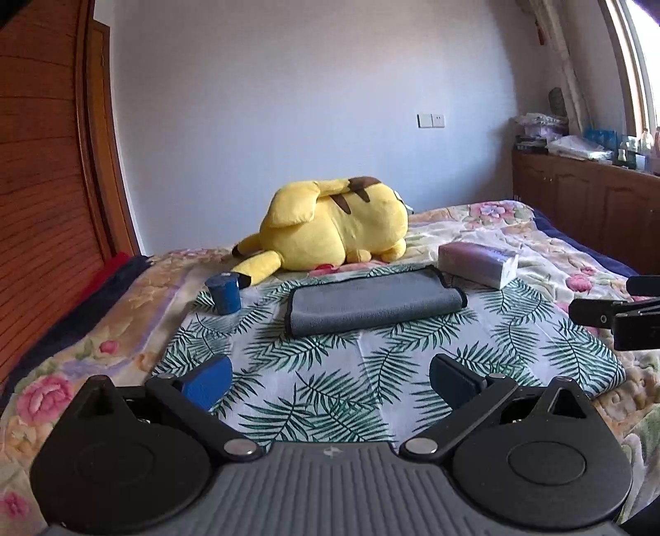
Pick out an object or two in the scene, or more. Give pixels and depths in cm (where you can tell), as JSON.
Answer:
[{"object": "wooden headboard", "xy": [45, 198]}, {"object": "palm-leaf cloth", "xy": [338, 379], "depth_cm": 35.8}, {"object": "yellow plush toy", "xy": [334, 231], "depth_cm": 72.3}, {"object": "blue cup", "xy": [225, 293], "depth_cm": 52.3}, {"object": "tissue pack", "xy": [479, 262], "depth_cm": 52.5}, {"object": "grey towel", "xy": [373, 303], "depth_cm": 48.8}]

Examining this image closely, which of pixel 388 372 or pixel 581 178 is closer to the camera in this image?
pixel 388 372

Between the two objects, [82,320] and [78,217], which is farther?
[78,217]

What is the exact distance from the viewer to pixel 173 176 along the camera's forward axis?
1533 mm

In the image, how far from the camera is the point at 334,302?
51.4 centimetres

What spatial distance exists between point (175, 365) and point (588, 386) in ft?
1.843

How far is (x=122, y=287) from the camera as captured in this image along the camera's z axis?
65.7 cm

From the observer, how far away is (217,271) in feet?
2.622

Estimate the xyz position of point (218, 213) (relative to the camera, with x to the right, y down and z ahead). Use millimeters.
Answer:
(-665, -417, 1652)

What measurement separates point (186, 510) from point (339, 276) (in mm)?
608

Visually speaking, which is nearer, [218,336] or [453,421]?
[453,421]

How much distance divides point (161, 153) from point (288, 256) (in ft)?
4.511

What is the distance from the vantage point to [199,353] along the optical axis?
435 mm

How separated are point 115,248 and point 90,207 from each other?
155 millimetres

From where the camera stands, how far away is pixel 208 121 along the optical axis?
1.427 m

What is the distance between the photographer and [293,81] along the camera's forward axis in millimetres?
1387

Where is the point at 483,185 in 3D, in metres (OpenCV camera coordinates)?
(0.926, -0.623, 1.674)

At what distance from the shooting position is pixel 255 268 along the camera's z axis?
660mm
